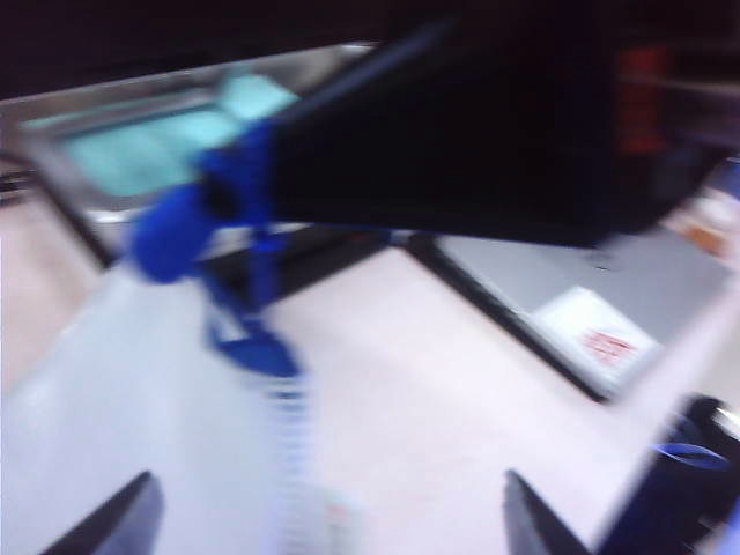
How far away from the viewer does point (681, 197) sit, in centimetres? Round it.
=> approx. 10 centimetres
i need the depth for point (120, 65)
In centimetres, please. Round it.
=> approx. 37 centimetres
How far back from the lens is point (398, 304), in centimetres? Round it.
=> approx. 52 centimetres
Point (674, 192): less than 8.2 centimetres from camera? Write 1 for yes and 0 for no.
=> 0
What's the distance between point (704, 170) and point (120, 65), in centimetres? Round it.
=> approx. 39 centimetres
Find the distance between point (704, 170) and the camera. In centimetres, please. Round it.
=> approx. 10 centimetres
